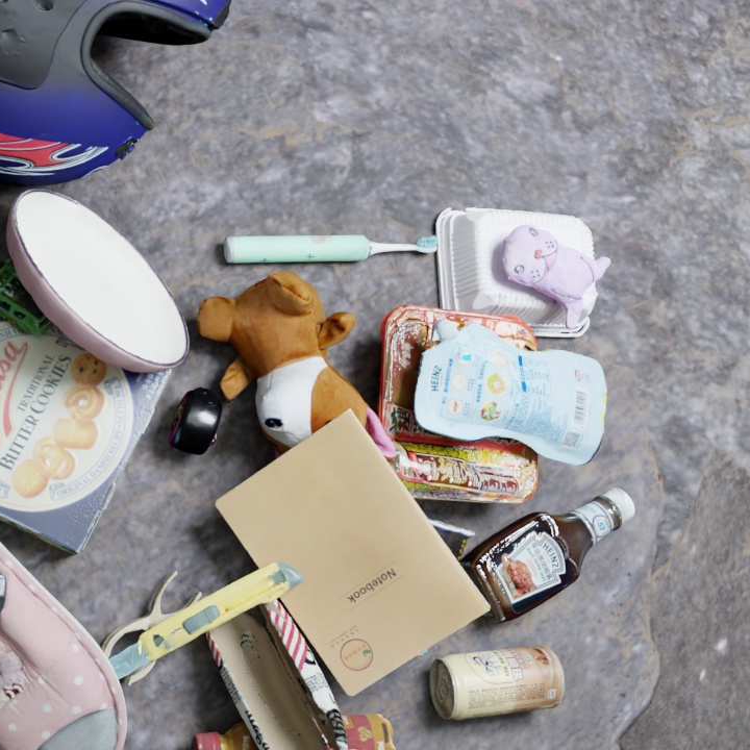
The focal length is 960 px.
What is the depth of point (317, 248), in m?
0.94
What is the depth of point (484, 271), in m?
0.96
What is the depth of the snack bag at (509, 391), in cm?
88.4
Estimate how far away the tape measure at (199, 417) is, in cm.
86.4
